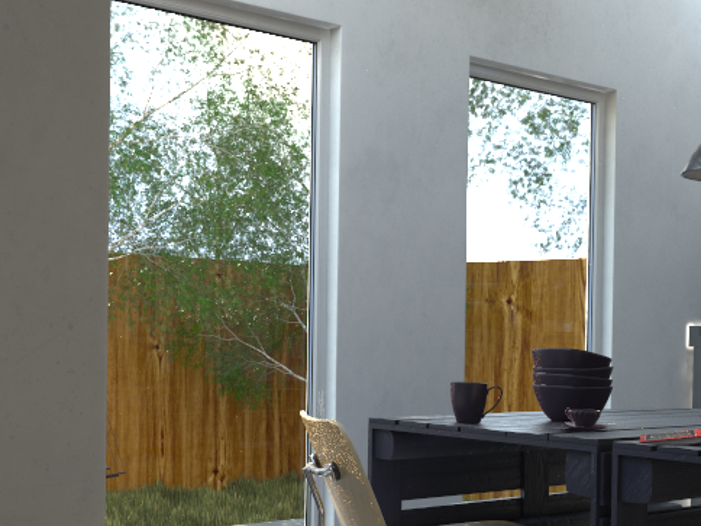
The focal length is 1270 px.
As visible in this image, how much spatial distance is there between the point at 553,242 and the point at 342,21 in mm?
1519

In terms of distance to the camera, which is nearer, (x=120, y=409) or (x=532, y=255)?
(x=120, y=409)

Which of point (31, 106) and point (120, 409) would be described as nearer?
point (31, 106)

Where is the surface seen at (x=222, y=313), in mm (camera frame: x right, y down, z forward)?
(-441, 173, 4310)

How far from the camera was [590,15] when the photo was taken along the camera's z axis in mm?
5650

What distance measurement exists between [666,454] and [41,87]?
1787 millimetres

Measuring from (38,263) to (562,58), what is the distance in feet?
13.5

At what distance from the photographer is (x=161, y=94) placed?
416cm

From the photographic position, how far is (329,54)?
15.2ft

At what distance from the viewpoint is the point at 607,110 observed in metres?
5.81

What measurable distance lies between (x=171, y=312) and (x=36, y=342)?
248 cm

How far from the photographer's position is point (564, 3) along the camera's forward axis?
18.1 ft

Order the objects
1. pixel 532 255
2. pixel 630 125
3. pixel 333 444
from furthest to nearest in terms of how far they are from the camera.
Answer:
pixel 630 125, pixel 532 255, pixel 333 444

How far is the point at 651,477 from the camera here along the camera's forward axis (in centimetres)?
296

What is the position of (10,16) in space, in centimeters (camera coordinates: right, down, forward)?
(-45, -33, 168)

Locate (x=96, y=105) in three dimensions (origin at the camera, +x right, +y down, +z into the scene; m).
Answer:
(-0.35, -0.22, 1.77)

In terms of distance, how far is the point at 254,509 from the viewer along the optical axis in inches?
172

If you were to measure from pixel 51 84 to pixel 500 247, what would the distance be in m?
3.74

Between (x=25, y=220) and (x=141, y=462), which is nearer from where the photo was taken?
(x=25, y=220)

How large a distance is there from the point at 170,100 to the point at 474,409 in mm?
1492

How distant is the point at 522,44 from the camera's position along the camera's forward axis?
5323 mm

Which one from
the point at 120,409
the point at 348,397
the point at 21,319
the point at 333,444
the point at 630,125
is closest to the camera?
the point at 21,319

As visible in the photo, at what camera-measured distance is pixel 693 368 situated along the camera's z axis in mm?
6167
